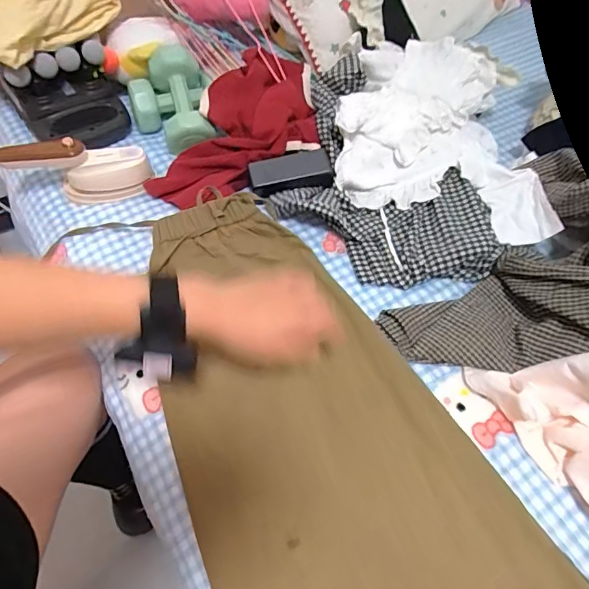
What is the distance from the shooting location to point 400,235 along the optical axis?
0.662m

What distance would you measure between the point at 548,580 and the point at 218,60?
2.926 ft

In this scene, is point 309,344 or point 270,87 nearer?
point 309,344

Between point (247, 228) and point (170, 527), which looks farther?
point (247, 228)

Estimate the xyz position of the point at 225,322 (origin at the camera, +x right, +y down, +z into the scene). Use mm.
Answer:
(-61, 24, 389)

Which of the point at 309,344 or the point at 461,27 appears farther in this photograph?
the point at 461,27

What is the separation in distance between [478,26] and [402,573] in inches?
42.93

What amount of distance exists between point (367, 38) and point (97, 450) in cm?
85.7

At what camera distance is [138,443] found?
52.4cm

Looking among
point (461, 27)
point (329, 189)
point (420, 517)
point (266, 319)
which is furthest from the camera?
point (461, 27)

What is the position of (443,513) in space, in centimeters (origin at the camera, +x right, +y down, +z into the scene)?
(15.3, 22.5, 45.7)

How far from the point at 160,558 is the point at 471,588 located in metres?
0.636

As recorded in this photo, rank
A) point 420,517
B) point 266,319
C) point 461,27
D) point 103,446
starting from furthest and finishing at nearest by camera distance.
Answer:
point 461,27 > point 103,446 > point 420,517 > point 266,319

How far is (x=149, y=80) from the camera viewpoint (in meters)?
0.755

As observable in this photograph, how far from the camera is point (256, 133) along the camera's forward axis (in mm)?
694

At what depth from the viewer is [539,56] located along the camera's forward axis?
97.9 centimetres

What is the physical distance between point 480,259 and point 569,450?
10.81 inches

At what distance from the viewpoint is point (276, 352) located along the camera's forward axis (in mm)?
420

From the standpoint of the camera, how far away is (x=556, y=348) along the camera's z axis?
0.554 m

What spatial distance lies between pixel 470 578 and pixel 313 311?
293 mm

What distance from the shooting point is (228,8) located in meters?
0.801

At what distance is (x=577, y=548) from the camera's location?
0.468m

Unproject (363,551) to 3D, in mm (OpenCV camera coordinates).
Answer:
(68, 256, 442)
